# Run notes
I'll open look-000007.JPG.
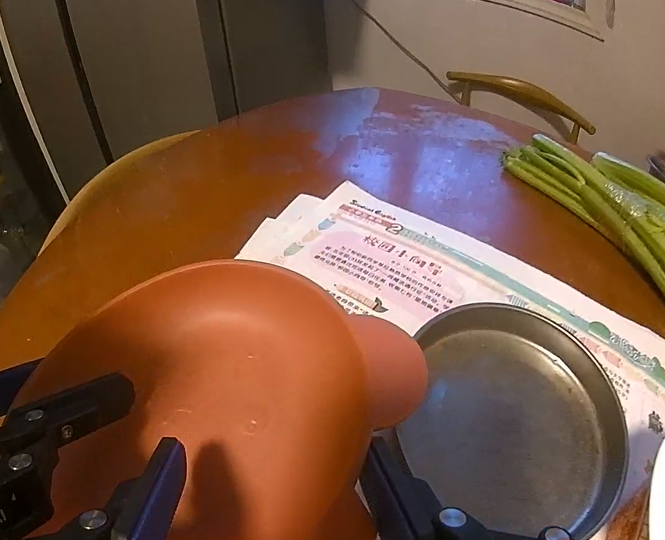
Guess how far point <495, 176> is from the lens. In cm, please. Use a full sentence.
Seen from the camera, point <495, 176> lies at a depth of 38 cm.
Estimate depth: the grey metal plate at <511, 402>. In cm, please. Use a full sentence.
The camera is separated from the grey metal plate at <511, 402> by 18 cm.
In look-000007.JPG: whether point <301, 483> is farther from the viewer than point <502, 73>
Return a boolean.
False
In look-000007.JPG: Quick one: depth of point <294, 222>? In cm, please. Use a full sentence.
From the lens, point <294, 222> is about 29 cm away.
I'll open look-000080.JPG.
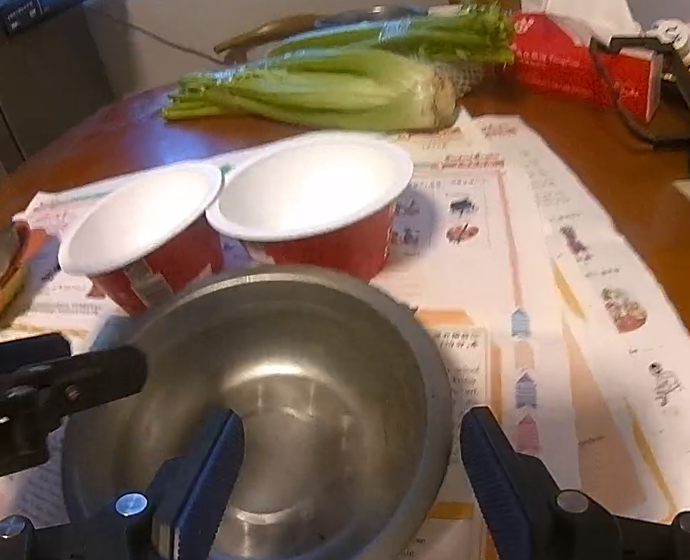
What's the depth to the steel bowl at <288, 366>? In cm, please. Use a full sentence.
The camera is separated from the steel bowl at <288, 366> by 19 cm.
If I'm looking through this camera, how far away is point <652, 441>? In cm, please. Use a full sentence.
The range from the camera to point <652, 441> is 14 cm.
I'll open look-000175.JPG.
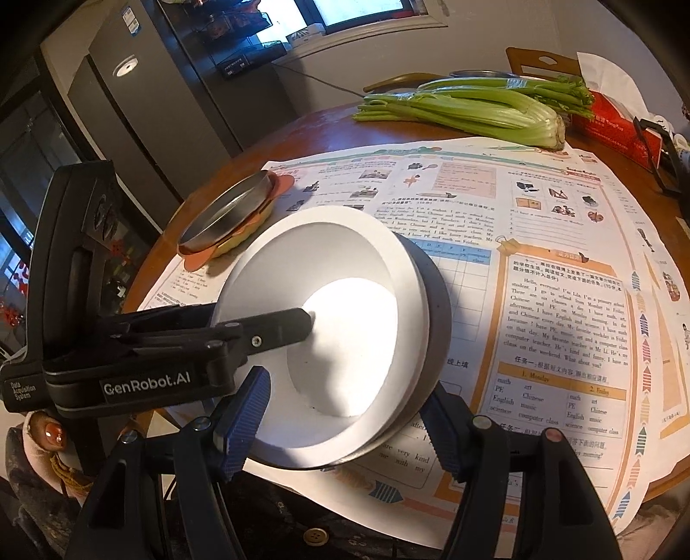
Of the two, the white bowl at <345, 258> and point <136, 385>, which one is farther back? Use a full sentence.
Seen from the camera, of the white bowl at <345, 258> and point <136, 385> the further one is the white bowl at <345, 258>.
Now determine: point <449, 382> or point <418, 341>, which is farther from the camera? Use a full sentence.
Comparing point <418, 341> and point <449, 382>, the more distant object is point <449, 382>.
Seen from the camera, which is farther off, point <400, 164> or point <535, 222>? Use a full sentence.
Of point <400, 164> and point <535, 222>, the camera is farther from point <400, 164>.
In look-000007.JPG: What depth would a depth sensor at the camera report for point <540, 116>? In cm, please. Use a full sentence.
Point <540, 116> lies at roughly 105 cm from the camera.
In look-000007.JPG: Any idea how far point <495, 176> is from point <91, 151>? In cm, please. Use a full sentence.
Between point <495, 176> and point <91, 151>, the distance is 120 cm.
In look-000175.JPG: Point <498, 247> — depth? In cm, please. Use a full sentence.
The camera is separated from point <498, 247> by 16 cm.
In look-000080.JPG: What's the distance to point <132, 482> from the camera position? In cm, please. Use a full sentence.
The depth of point <132, 482> is 15 cm.
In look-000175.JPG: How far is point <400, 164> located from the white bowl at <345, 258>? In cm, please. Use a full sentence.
The straight-line distance between point <400, 164> and the white bowl at <345, 258> is 21 cm.
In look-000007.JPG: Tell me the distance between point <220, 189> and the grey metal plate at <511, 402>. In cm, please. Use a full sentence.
The distance of point <220, 189> from the grey metal plate at <511, 402> is about 29 cm.
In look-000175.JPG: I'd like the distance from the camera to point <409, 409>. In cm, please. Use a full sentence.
Relative to the camera, point <409, 409> sits at a depth of 9 cm.
